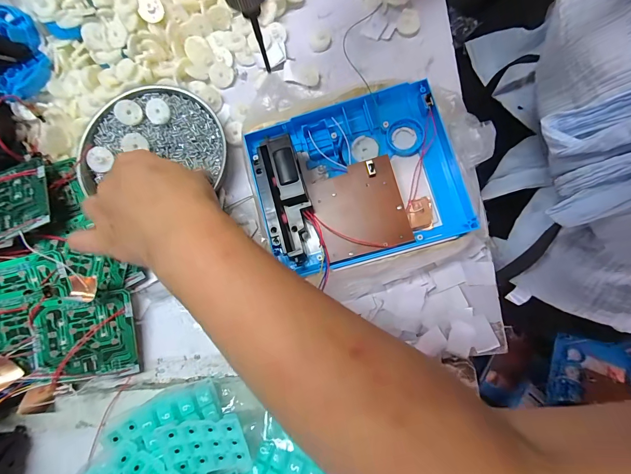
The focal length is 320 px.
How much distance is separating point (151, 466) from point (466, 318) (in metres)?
0.27

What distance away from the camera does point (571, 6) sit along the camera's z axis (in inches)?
8.46

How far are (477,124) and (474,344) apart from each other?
0.617 feet

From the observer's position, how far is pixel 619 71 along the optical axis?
189mm

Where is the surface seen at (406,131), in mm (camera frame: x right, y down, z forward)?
(78, -91, 276)

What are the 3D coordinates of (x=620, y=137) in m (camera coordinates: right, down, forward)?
(0.175, -0.056, 0.182)

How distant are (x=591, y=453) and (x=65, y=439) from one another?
0.37 metres

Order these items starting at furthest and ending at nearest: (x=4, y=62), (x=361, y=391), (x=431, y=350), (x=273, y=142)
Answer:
1. (x=4, y=62)
2. (x=431, y=350)
3. (x=273, y=142)
4. (x=361, y=391)

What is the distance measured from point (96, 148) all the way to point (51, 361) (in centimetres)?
18.9

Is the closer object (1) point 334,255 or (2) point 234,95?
(1) point 334,255

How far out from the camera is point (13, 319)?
25.6 centimetres

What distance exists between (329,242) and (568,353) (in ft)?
2.05

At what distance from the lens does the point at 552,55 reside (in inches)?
9.10

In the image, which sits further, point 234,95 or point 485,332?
point 234,95

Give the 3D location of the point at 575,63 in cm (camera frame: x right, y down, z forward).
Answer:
(17.4, -11.6, 21.3)

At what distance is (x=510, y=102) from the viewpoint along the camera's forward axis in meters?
0.36

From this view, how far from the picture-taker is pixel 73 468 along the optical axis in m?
0.27

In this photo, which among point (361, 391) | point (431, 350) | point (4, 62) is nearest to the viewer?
point (361, 391)

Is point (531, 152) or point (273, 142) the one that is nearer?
point (273, 142)

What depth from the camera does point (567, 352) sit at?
61.0cm

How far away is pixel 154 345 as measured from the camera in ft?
0.96

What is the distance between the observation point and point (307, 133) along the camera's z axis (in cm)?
27.6

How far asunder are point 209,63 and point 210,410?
32.0 centimetres
